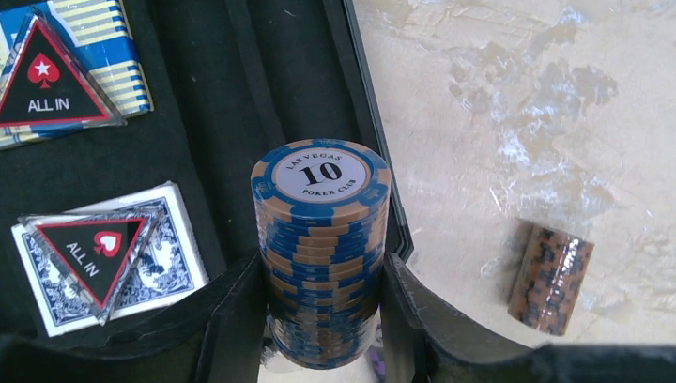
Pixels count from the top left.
The spot at pixel <407, 98> sits 0.284 m from the camera.
The scene depth at the spot at pixel <273, 130> is 0.228 m.
Taking depth into account, the spot at pixel <273, 130> and the spot at pixel <407, 98> are 0.107 m apart.
A straight line from the spot at pixel <76, 103> to the spot at pixel <637, 209> would be 0.380 m long.
The distance between the camera and the spot at pixel <541, 249> comes out to 0.274 m.
